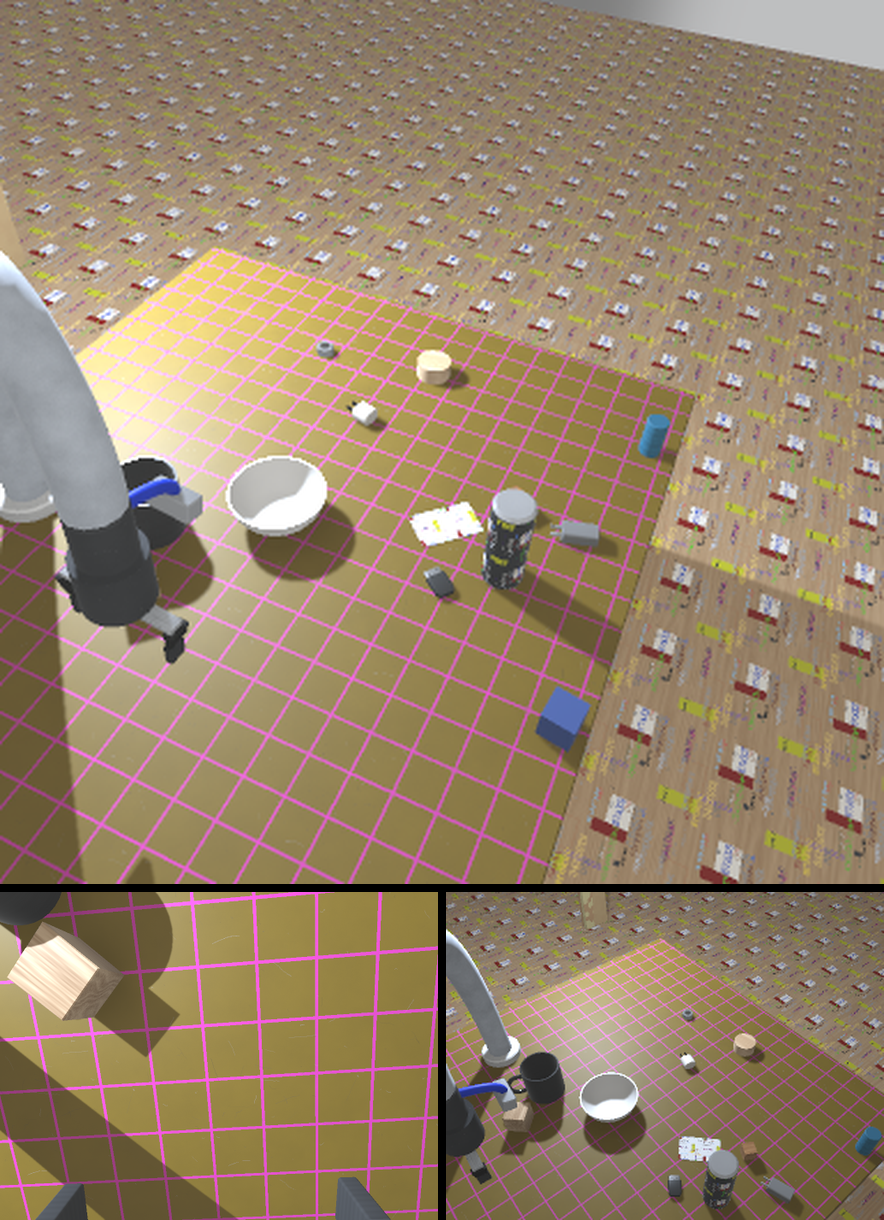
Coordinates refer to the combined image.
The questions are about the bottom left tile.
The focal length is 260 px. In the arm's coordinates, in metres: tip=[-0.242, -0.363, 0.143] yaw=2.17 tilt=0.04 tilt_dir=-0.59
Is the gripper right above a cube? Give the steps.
Cube: pixel (64, 974)
Where the gripper would land: (219, 1095)
Offset right in the picture ≈ -0.101 m
Offset up in the picture ≈ 0.103 m
Picture right, in the arm's axes = (cos(yaw), sin(yaw)) = (cos(2.17), sin(2.17)) = (-0.564, 0.826)
Picture up, in the arm's axes = (-sin(yaw), cos(yaw)) = (-0.826, -0.564)
Move = offset right · picture right + offset up · picture up = -0.101 · (-0.564, 0.826) + 0.103 · (-0.826, -0.564) = (-0.028, -0.142) m
Target = tip + move = (-0.242, -0.363) + (-0.028, -0.142) = (-0.270, -0.505) m
Distance to move = √((-0.028)² + (-0.142)²) = 0.145 m
Lined up (within 0.02 m)? 0.145 ≥ 0.02, so no
